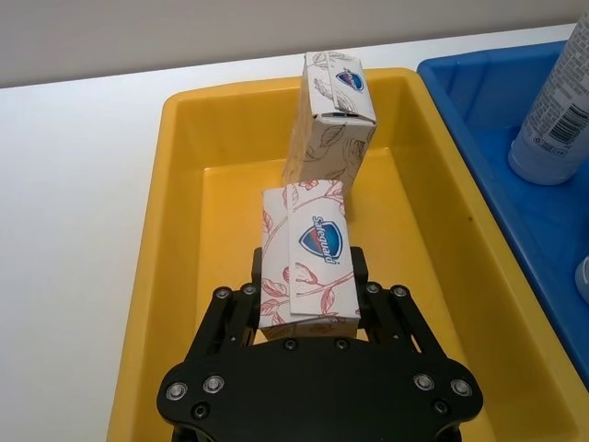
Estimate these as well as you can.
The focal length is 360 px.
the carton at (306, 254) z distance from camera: 144 mm
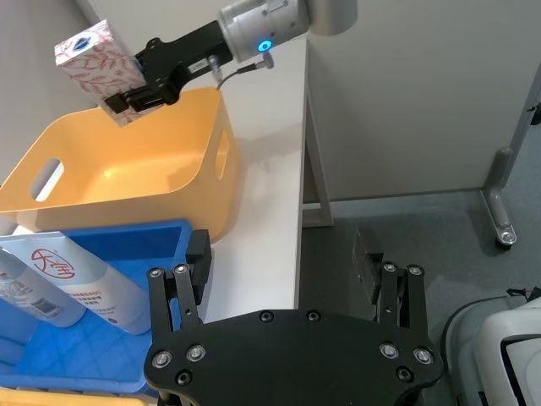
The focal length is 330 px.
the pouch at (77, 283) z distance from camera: 308 mm
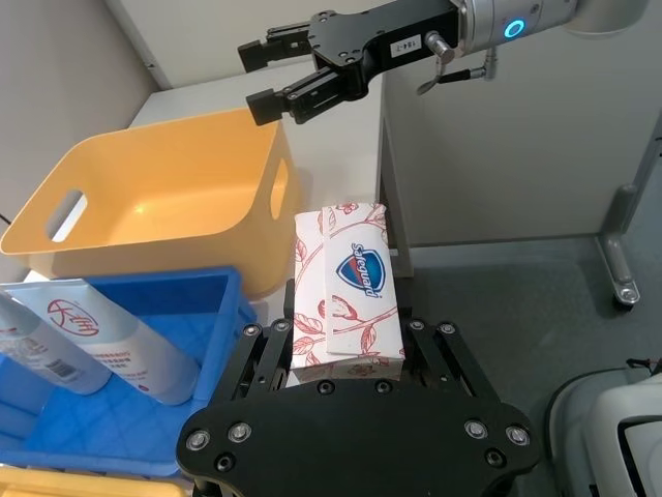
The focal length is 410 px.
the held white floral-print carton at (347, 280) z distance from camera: 149 mm
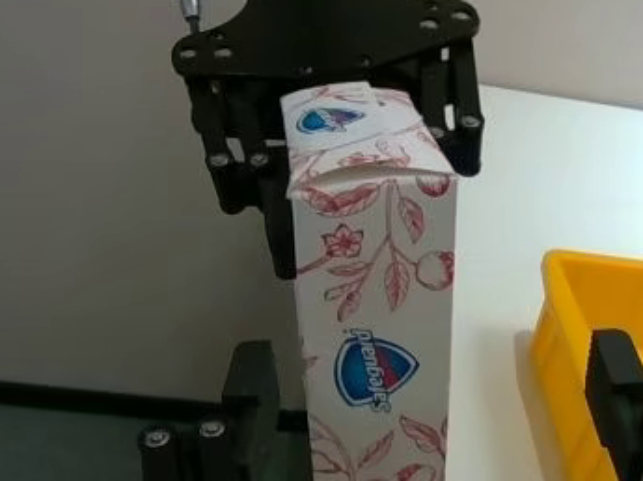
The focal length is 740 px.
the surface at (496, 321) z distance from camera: 511 mm
